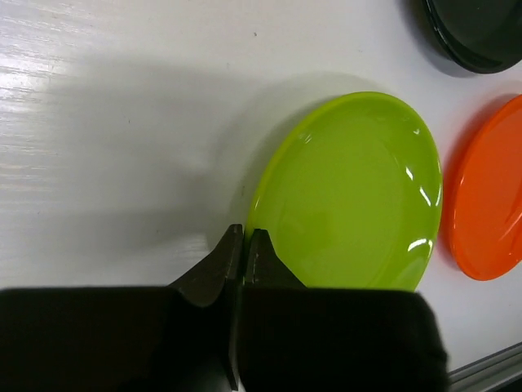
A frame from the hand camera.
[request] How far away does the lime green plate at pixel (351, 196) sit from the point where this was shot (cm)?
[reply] 18.6 centimeters.
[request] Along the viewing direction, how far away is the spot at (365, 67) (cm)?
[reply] 17.3 centimeters.
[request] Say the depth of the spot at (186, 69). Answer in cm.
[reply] 13.3 centimeters.
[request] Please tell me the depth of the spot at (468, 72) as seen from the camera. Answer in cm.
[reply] 21.2 centimeters.
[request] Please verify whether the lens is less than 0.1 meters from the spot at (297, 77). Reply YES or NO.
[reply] NO.
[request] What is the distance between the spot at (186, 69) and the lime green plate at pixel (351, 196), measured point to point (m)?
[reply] 0.112 meters.
